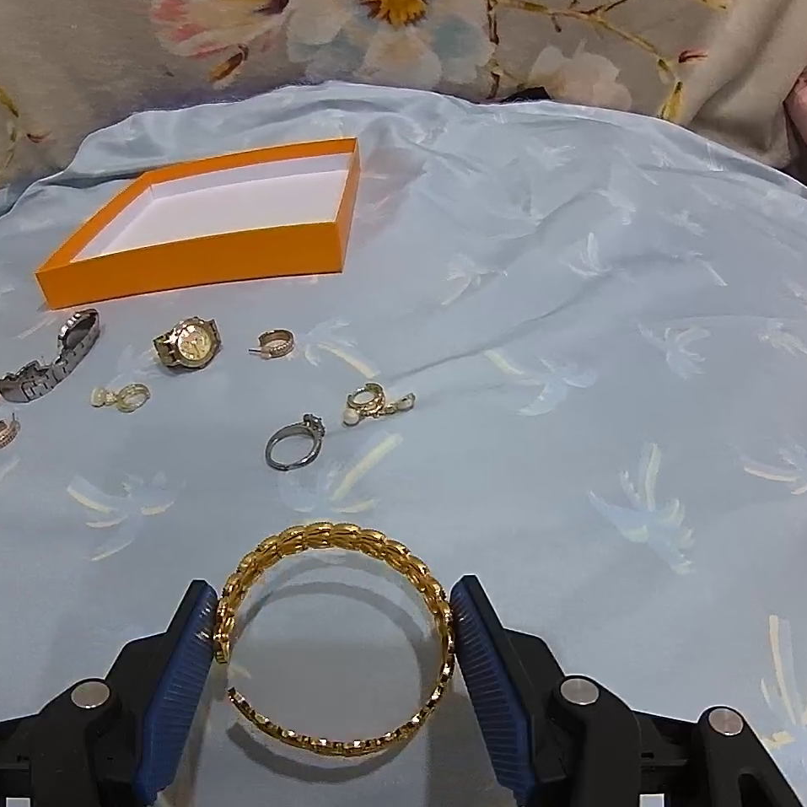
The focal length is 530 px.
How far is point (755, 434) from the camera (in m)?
0.168
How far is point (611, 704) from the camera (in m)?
0.065
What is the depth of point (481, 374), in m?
0.209
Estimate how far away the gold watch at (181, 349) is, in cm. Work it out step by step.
True span ≈ 3.0 cm
Edges: (160, 360), (217, 331)
Span in the image = √((217 - 160)² + (360 - 331)²) = 64 px
Depth = focal length · true span / span in the image = 530 · 3.0 / 64 = 24.8 cm
